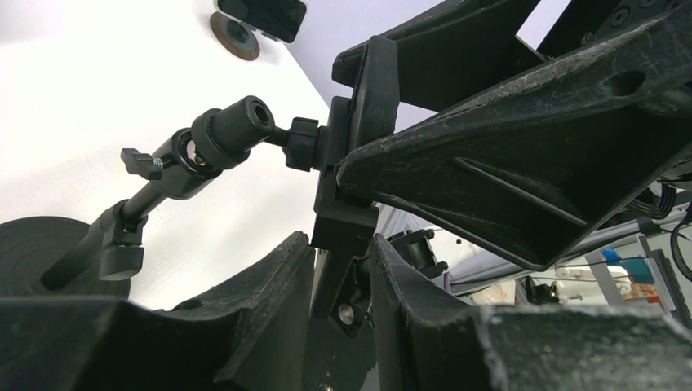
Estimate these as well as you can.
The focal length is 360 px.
Prompt: I'd like the distance from the camera to the surface at (x=172, y=68).
[A] 101 cm
[B] 47 cm
[C] 69 cm
Response: B

Prompt: Can you tell how much farther the camera is from the surface at (x=480, y=233) than from the surface at (x=629, y=120)?
[A] 1 cm
[B] 2 cm
Response: B

Prompt: i need the depth for the surface at (x=161, y=292)
[A] 73 cm
[B] 16 cm
[C] 34 cm
Response: C

Prompt: Next: the surface at (x=451, y=74) or the surface at (x=117, y=142), which is closer to the camera?
[A] the surface at (x=451, y=74)
[B] the surface at (x=117, y=142)
Response: A

